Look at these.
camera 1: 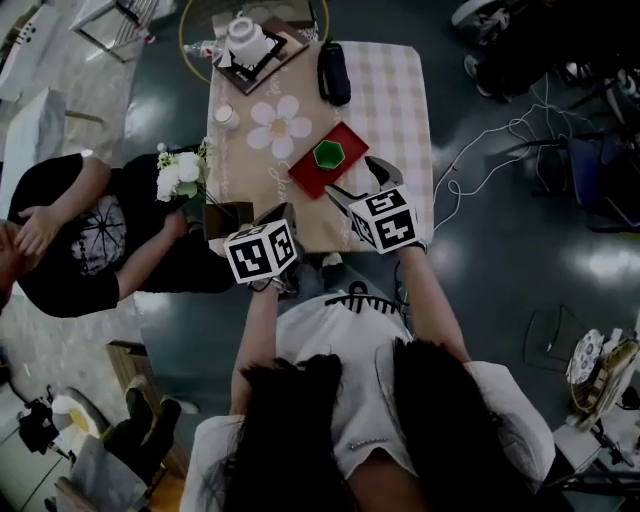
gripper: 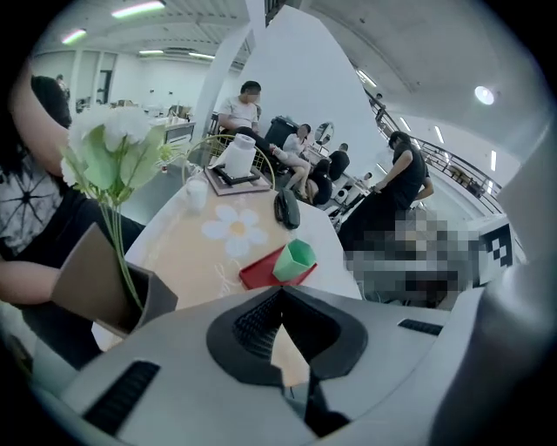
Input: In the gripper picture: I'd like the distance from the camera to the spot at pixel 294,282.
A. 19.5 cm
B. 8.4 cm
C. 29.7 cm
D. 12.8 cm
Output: C
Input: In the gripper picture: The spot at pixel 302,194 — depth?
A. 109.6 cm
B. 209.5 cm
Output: B
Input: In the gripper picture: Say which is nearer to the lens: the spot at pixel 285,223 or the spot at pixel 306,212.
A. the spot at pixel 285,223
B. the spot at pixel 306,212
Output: A
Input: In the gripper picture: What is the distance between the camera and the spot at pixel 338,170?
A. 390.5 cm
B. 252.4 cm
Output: B
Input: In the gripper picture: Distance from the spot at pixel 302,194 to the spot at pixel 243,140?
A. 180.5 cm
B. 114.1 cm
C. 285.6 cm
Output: A
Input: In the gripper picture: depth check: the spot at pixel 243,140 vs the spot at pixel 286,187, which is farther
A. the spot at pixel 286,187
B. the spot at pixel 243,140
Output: A
